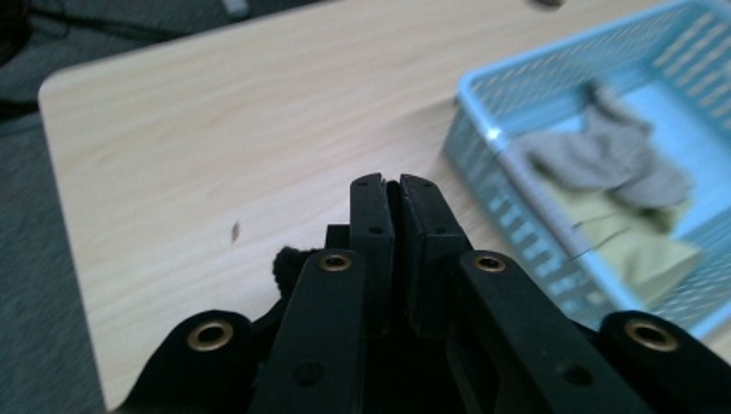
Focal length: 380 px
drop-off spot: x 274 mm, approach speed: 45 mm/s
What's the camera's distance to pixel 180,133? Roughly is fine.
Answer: 33 centimetres
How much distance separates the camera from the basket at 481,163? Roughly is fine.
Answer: 29 centimetres
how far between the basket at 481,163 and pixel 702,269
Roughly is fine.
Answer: 21 centimetres
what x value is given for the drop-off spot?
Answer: 274 mm
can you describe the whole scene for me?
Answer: a black gripper with its jaws together is reaching over a light wood tabletop with rounded corners. to the right there's a light blue plastic basket holding some crumpled grey and pale green cloth. a dark greyish floor shows at the left, and the picture is a bit blurry.
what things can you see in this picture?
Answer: a black gripper, a pale wooden table, a light blue plastic basket with grey and pale green cloth in it, some fuzzy black stuff by the gripper and a dark floor.
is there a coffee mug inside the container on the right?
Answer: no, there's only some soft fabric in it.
